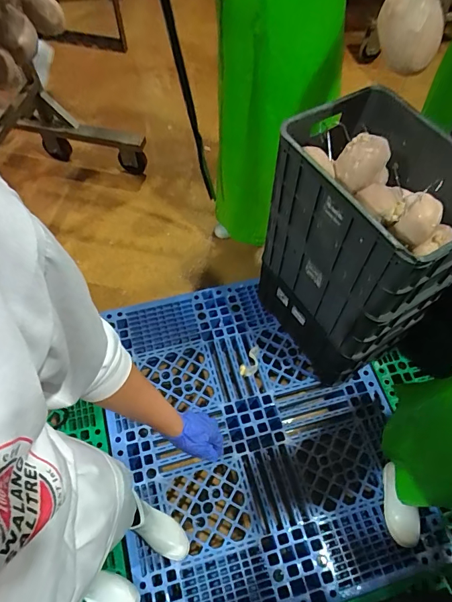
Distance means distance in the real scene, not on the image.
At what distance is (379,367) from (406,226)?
62.0cm

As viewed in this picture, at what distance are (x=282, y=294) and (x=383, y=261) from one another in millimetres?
547

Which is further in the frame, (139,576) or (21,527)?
(139,576)

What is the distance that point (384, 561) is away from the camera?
3.570 feet

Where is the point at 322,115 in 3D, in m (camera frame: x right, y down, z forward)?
(0.250, -0.462, 1.079)

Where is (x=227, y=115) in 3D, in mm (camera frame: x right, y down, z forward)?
(6, -600, 1411)

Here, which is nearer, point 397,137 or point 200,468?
point 397,137

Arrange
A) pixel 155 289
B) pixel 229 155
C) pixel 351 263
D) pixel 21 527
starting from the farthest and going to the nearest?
pixel 155 289
pixel 229 155
pixel 351 263
pixel 21 527

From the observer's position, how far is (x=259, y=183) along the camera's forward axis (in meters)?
1.474

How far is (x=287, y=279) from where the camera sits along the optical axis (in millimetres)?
1322

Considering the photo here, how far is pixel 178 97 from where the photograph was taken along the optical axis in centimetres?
254.2

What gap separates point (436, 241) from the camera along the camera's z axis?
3.423 feet

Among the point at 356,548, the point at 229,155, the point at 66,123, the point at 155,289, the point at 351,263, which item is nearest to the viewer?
the point at 351,263

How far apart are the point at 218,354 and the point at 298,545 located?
2.337 feet

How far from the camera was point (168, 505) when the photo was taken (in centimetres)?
119.4

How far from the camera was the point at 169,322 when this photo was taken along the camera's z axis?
1.563m

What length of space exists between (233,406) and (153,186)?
127.7 centimetres

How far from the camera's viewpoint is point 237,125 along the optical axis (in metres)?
1.401

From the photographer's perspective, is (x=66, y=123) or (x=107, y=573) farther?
(x=66, y=123)

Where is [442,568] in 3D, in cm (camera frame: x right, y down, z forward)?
(66.7, 82.0, 107.6)

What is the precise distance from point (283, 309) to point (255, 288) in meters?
0.197

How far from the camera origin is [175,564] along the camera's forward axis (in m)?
1.094

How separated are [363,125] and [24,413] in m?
1.140
